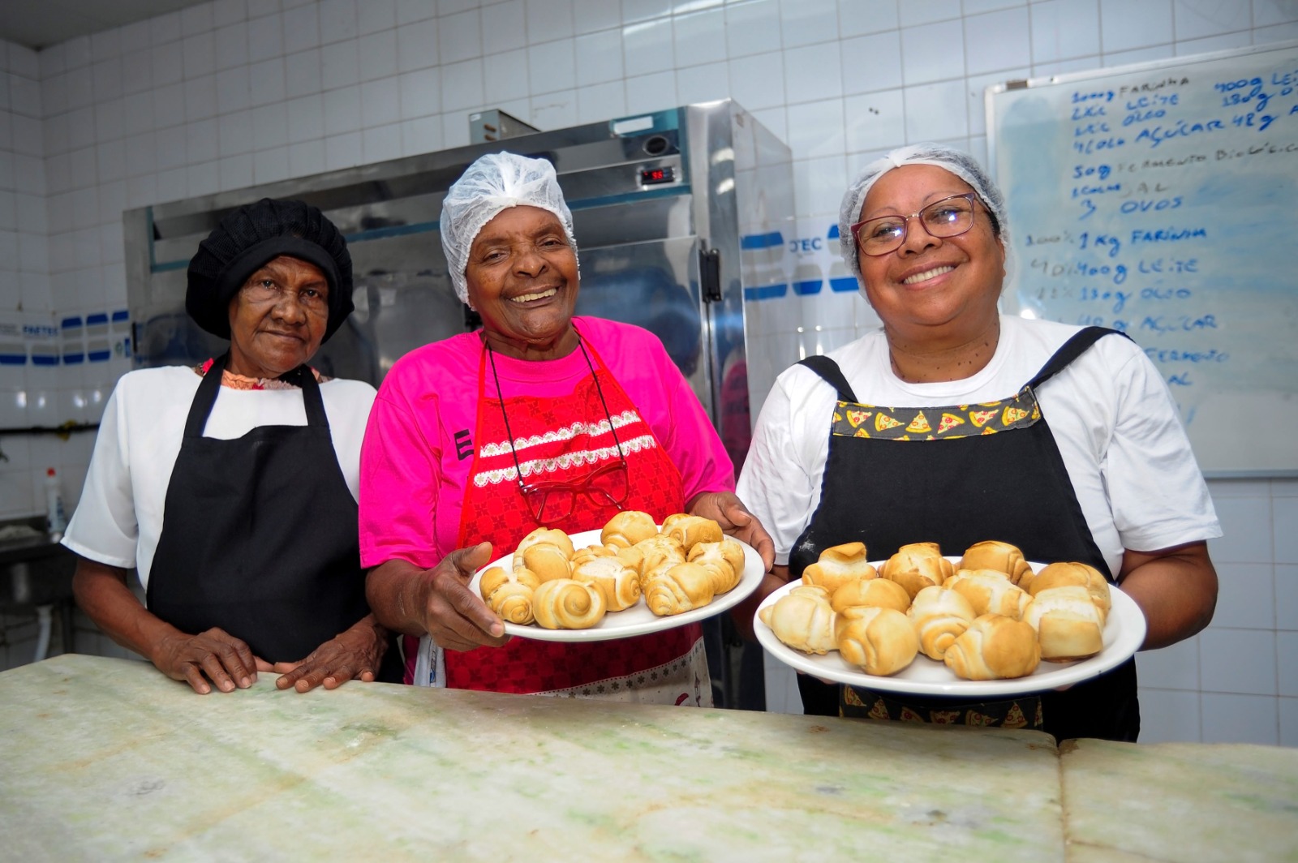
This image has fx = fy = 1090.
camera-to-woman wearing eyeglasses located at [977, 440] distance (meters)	1.41
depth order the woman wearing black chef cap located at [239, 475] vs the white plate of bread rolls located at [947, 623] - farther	woman wearing black chef cap
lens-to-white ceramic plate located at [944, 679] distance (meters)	0.98
